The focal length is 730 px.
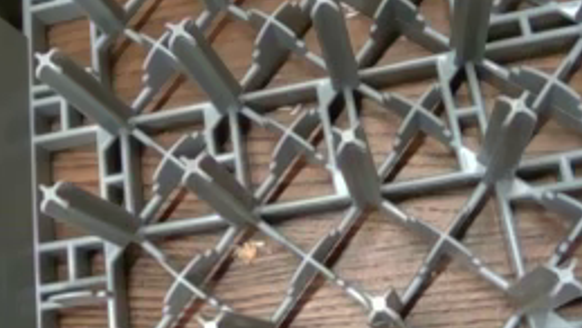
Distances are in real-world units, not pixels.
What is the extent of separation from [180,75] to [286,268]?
0.348ft

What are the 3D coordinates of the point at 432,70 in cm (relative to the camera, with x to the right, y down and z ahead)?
(6.1, -4.1, 32.2)

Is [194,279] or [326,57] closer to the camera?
[326,57]

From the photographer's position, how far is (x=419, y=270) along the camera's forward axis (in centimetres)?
29.9

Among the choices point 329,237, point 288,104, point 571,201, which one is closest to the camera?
point 571,201

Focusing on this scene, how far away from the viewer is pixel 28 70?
34.8 centimetres

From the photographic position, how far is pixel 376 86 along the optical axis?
0.33 metres

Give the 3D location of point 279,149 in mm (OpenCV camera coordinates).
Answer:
(-5, -6, 306)

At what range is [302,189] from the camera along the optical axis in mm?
321

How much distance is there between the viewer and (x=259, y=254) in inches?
12.63

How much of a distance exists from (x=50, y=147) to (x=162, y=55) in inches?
2.94

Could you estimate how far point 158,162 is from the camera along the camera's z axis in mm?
338

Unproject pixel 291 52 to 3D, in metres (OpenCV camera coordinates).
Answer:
(-0.001, -0.051, 0.335)

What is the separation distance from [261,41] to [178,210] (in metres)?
0.08

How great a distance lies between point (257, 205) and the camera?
315mm

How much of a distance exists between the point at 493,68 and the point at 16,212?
0.21 metres

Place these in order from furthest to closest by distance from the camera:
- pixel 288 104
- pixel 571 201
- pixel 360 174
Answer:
pixel 288 104, pixel 571 201, pixel 360 174

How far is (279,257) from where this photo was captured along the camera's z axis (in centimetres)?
31.9

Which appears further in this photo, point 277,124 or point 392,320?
point 277,124

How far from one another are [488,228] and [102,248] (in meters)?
0.17

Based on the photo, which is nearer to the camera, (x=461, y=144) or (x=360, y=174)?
(x=360, y=174)

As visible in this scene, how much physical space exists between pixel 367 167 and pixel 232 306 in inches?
3.92

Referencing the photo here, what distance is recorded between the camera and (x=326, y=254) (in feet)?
1.02
